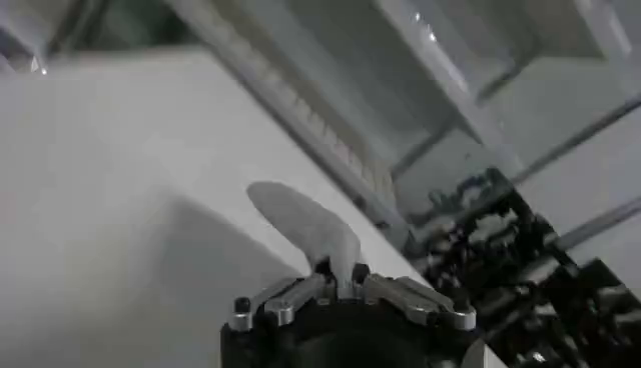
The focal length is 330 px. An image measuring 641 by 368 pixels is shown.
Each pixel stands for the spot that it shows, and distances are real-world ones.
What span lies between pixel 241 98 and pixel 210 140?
16.2cm

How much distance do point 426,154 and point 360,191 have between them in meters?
0.453

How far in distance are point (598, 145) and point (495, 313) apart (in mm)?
927

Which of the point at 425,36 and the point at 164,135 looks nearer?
the point at 164,135

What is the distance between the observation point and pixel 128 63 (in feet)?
1.140

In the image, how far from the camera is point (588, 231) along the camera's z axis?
175.1cm

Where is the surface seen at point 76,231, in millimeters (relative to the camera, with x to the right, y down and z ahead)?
(-154, 27, 206)

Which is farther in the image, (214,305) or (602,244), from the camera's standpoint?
(602,244)

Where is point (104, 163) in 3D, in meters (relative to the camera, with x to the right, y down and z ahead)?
(-0.166, -0.019, 0.252)

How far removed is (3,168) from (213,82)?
0.319 metres

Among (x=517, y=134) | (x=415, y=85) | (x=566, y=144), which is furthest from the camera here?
(x=517, y=134)

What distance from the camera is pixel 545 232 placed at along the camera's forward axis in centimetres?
122.5

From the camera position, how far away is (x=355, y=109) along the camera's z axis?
49.59 inches

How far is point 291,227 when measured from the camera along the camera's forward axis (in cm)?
40.1

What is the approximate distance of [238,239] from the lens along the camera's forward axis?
31.9 cm

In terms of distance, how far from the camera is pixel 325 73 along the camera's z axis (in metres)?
1.203

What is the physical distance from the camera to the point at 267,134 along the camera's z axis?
1.691 feet
